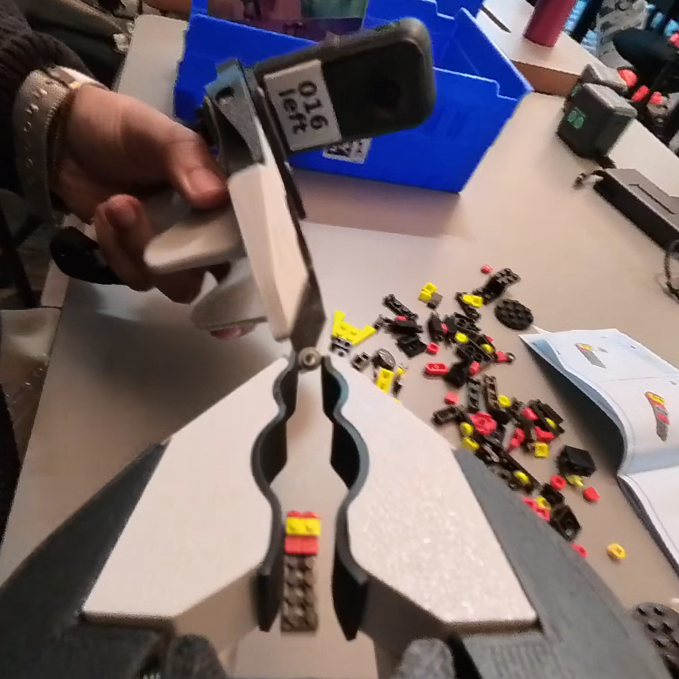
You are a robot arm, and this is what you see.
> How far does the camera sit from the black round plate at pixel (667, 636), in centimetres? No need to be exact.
22 cm
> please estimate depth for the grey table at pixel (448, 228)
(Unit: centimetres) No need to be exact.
46 cm
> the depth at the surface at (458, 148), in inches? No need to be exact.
18 in
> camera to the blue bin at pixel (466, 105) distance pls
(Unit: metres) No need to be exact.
0.43 m
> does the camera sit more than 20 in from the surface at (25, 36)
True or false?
false
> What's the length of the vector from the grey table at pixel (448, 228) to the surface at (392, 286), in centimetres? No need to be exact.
12 cm
